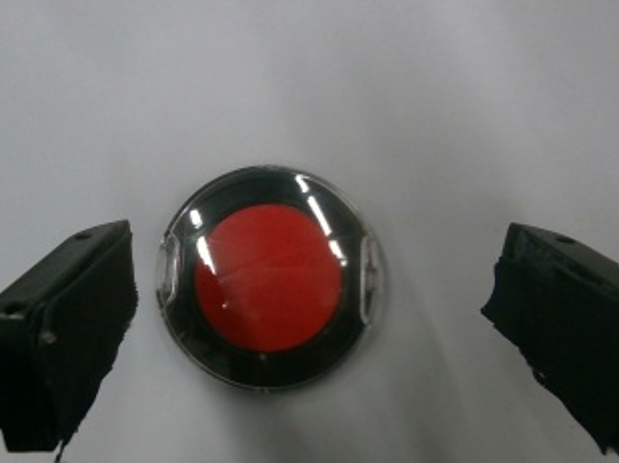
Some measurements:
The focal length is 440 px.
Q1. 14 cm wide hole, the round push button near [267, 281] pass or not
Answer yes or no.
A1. Yes.

